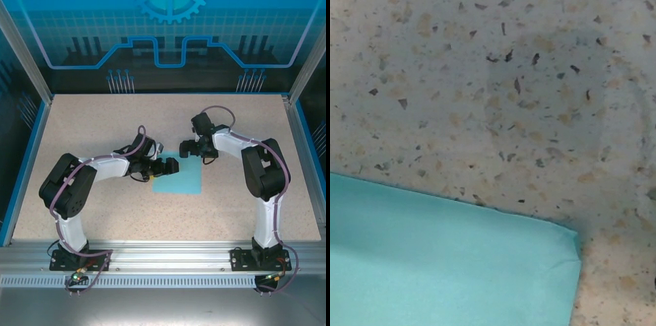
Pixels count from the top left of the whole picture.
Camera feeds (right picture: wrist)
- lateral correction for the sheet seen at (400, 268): left
